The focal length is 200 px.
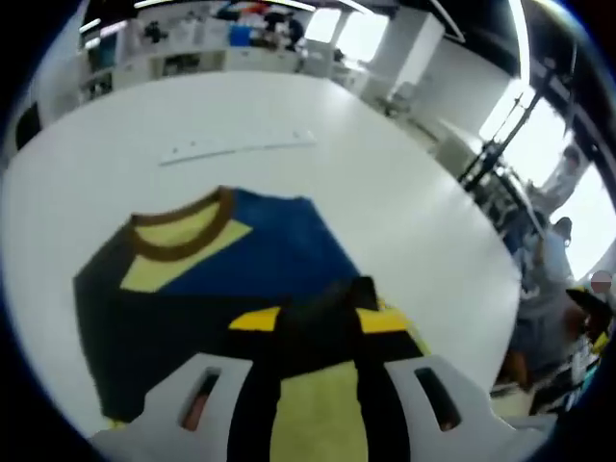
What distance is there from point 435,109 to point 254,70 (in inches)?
148.49

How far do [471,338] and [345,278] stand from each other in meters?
0.240

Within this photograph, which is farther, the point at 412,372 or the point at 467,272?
the point at 467,272

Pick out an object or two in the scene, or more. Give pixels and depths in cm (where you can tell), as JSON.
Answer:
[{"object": "brown collar", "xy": [183, 241], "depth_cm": 18.1}, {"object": "thin white strip", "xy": [236, 147], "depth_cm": 30.3}, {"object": "white table", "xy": [385, 202], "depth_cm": 33.2}, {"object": "yellow-green template", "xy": [318, 414]}]

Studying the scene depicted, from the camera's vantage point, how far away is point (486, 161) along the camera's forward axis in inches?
22.31

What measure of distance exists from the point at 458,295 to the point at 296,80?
2.883 ft

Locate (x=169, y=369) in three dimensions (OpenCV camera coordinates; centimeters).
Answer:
(-12.0, 11.8, 10.5)

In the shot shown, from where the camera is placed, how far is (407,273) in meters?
0.253

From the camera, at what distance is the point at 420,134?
3.525 meters

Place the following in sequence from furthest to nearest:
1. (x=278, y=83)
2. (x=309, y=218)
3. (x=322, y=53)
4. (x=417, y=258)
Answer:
(x=322, y=53), (x=278, y=83), (x=417, y=258), (x=309, y=218)

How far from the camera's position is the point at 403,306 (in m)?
0.220

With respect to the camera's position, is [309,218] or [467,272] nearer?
[309,218]

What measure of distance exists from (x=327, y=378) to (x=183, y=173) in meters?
0.301

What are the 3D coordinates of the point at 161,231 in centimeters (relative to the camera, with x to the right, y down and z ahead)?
(-16.7, 0.6, 17.6)

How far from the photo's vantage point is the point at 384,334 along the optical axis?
0.255 ft

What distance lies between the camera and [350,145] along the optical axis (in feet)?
1.386

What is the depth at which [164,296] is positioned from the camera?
0.142 metres

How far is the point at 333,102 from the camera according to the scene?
0.597 m
